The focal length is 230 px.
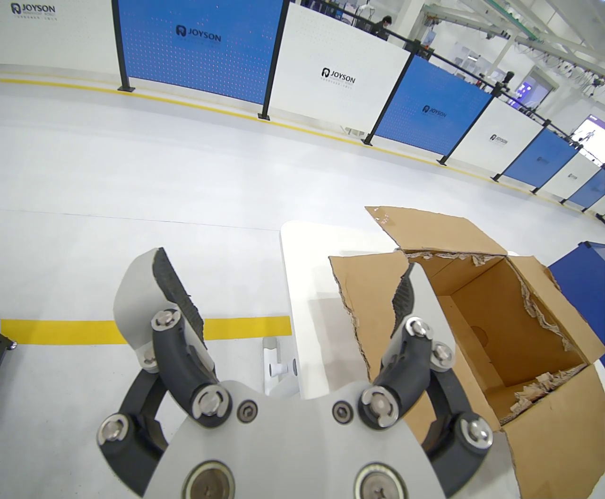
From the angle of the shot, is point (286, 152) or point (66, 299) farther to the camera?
point (286, 152)

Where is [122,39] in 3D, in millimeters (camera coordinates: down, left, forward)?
(-1959, 1556, 1851)

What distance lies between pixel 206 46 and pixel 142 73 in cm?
69.0

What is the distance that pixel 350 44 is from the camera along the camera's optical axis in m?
2.182

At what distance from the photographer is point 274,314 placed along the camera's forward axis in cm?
113.4

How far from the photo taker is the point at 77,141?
1.486 m

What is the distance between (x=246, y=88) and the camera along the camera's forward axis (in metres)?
2.384

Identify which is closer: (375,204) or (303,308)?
(303,308)

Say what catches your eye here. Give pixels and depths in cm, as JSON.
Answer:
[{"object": "box", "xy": [477, 325], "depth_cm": 49.9}]

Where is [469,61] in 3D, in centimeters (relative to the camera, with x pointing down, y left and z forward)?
(-381.2, -343.2, 405.9)

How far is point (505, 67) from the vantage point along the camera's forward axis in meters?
4.059

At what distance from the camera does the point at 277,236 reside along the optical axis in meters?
1.478

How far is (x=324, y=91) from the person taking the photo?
2504 mm

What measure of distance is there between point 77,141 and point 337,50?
8.100ft

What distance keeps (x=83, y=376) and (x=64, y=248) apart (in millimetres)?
633

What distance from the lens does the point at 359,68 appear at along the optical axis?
2350 millimetres

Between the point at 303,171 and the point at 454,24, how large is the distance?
462.2cm

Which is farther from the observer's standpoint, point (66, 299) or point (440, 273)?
point (66, 299)
